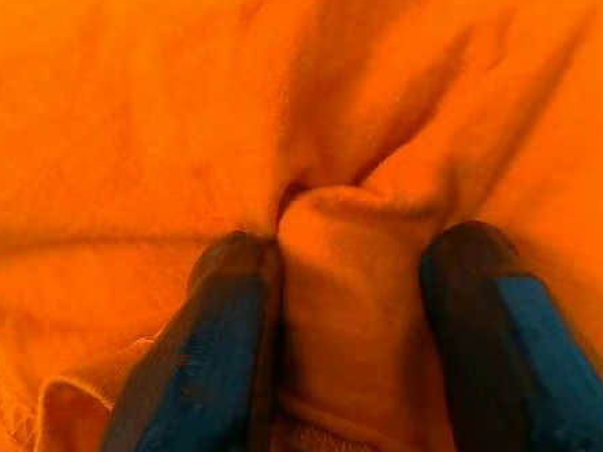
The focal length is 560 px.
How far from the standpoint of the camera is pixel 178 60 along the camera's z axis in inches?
3.51

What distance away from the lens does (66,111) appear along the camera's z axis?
96mm

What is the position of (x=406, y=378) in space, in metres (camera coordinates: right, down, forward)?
(0.017, 0.024, 0.088)

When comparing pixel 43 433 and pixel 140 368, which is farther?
pixel 43 433

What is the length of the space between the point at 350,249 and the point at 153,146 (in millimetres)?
38

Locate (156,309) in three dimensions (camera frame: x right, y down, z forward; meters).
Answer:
(-0.026, 0.015, 0.100)

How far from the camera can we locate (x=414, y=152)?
9.0 centimetres

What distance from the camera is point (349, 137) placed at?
0.09 m

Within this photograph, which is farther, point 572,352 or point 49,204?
point 49,204

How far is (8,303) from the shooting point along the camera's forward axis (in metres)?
0.11

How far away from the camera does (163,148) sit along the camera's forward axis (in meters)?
0.09

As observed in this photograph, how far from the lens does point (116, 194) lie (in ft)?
0.32

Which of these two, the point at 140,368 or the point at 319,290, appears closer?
the point at 140,368

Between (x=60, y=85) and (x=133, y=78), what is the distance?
0.55 inches

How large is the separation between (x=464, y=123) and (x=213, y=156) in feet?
0.14

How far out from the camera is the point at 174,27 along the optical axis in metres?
0.09

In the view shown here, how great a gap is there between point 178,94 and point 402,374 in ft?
0.19

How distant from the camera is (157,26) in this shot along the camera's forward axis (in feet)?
0.29

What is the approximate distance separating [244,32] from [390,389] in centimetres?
6.0

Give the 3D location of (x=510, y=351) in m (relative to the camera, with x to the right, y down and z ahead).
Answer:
(0.024, 0.014, 0.064)

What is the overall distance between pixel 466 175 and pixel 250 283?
0.04m
